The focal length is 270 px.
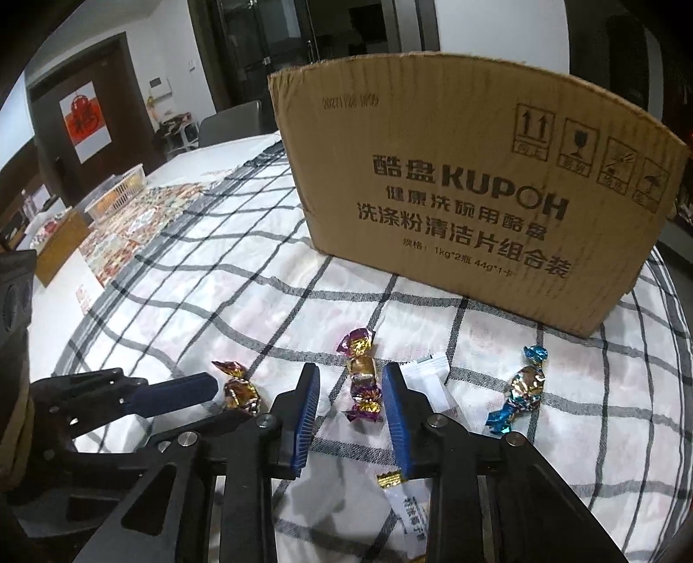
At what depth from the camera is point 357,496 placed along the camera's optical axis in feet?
0.35

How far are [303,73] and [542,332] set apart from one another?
0.21 m

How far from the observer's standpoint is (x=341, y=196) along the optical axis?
162mm

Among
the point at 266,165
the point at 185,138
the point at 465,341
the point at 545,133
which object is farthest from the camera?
the point at 185,138

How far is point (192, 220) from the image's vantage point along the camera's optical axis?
12.90 inches

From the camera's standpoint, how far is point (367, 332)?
15.5cm

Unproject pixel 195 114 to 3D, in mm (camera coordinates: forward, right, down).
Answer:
(1477, -1227, -1465)

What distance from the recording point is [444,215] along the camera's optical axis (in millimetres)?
133

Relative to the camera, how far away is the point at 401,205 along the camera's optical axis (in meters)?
0.14

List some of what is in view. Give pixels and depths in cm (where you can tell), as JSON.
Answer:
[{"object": "blue foil candy", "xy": [522, 386], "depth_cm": 11.4}, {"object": "white sachet", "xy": [431, 381], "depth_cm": 12.6}, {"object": "purple-and-gold candy", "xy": [362, 375], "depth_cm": 13.7}, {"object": "white basket", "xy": [119, 191]}, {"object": "KUPOH cardboard box", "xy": [477, 195], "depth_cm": 11.3}]

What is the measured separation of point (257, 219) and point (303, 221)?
2.56 inches

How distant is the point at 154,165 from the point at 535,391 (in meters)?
2.53

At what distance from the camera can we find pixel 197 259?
258mm

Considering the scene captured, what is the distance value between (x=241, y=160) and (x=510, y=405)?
606mm

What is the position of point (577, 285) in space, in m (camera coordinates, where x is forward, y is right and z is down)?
(0.110, 0.128, -0.007)

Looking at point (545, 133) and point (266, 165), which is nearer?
point (545, 133)

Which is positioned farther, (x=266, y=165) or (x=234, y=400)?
(x=266, y=165)

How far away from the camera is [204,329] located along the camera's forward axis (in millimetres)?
189
